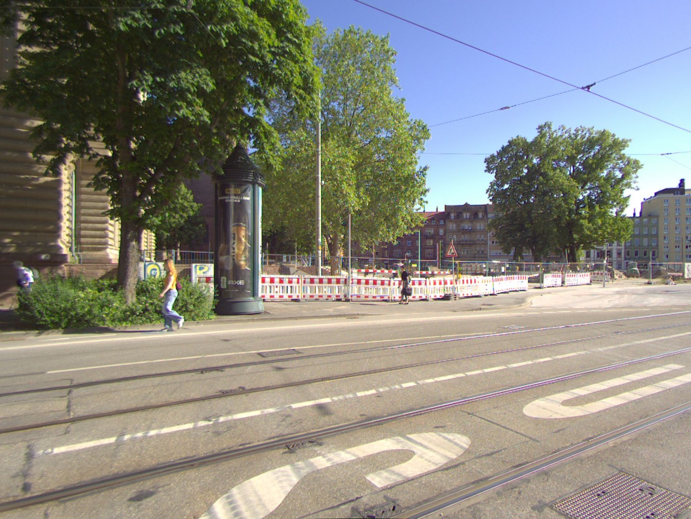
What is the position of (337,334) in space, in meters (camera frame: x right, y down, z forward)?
(-0.17, 1.53, 8.99)

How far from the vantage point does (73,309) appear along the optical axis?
10459 mm

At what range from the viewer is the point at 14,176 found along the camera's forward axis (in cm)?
1498

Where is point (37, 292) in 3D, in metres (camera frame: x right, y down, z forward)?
(-7.26, 0.74, 10.36)

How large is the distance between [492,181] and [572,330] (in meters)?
57.7

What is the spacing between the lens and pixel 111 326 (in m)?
10.8

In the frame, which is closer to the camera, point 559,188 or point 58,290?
point 58,290

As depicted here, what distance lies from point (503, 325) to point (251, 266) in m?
7.74

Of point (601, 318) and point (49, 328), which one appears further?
point (601, 318)

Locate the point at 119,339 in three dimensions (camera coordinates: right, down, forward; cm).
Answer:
(-458, 155, 881)

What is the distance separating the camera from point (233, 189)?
1332cm

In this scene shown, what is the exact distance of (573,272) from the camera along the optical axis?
3773 cm

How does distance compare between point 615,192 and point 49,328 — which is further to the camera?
point 615,192

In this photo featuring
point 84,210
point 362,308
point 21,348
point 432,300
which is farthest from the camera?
point 84,210

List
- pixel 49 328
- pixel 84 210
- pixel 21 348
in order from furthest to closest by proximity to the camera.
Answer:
pixel 84 210, pixel 49 328, pixel 21 348

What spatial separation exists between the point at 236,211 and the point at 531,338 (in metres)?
9.16

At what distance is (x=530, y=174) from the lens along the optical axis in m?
59.2

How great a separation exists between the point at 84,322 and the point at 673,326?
1428cm

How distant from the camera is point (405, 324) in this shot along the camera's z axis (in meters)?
10.7

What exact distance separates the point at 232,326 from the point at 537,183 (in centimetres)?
5166

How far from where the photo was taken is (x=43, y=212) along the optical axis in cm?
1538

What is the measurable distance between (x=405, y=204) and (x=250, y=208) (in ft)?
78.0

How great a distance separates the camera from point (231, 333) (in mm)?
9441
